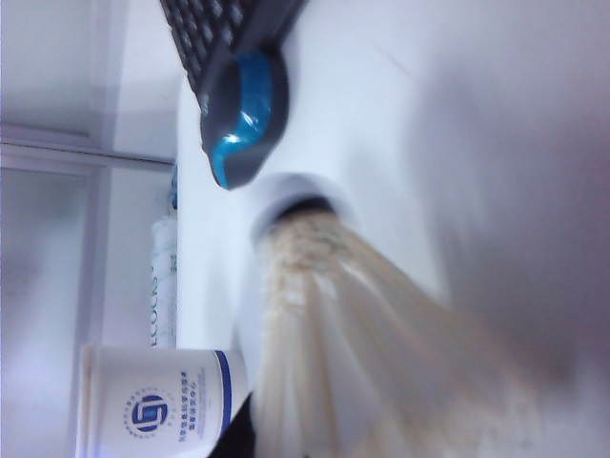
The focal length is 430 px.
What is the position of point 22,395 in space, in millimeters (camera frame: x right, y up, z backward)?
(-399, -233, -600)

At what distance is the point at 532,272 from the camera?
10.1 centimetres

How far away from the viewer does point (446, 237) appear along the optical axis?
12.6 centimetres

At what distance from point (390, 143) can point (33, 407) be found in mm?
670

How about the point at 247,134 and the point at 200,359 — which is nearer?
the point at 247,134

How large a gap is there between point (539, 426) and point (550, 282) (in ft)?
0.107

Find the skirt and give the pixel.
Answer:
[381,344]

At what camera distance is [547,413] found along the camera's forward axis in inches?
3.80

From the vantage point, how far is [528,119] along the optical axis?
10.4 centimetres

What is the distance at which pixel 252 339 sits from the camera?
273mm

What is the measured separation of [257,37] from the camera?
23.4 centimetres

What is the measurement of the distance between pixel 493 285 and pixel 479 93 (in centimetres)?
5.1

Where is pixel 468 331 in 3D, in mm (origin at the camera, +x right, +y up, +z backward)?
(42, -28, -116)

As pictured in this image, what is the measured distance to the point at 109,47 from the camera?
0.487m

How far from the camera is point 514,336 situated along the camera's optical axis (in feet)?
0.345

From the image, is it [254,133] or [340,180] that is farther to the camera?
[254,133]

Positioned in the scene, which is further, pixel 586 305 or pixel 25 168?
pixel 25 168

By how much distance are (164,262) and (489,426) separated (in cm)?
57.4
